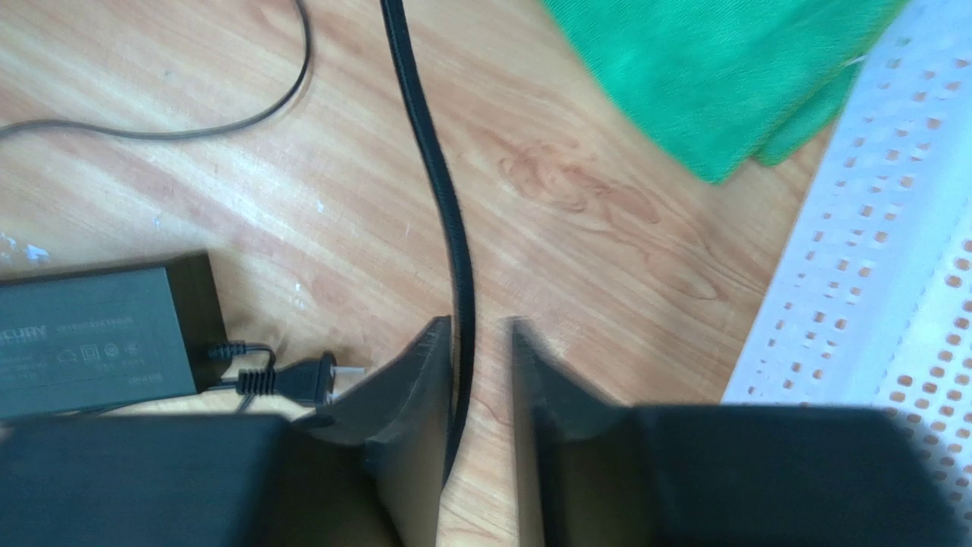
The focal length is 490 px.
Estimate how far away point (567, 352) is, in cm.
25.4
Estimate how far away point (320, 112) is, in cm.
22.3
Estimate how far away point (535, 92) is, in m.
0.229
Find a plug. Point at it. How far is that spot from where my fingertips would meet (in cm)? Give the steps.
Where the fingertips would meet: at (477, 328), depth ≈ 14.9 cm
Plug: at (301, 382), depth ≈ 22.2 cm
Ahead = object depth − fingertip depth = 22.2 − 14.9 = 7.3 cm
Right of the fingertips ≈ -8.0 cm
Down from the fingertips ≈ 3.3 cm
Straight-line distance = √(ahead² + right² + down²) = √(7.3² + (-8.0)² + 3.3²) = 11.3 cm
